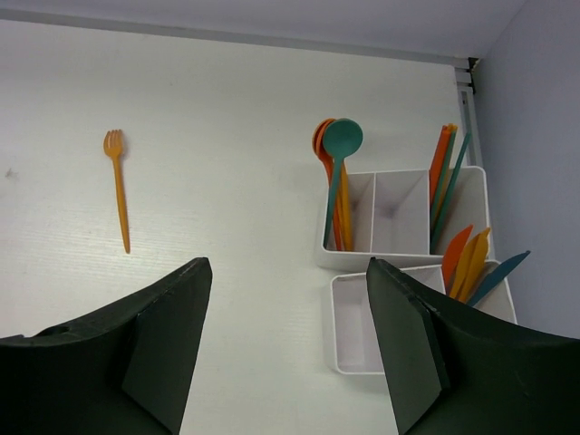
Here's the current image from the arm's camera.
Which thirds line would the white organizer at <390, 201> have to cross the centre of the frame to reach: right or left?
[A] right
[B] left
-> B
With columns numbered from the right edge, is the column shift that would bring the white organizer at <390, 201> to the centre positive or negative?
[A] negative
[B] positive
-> B
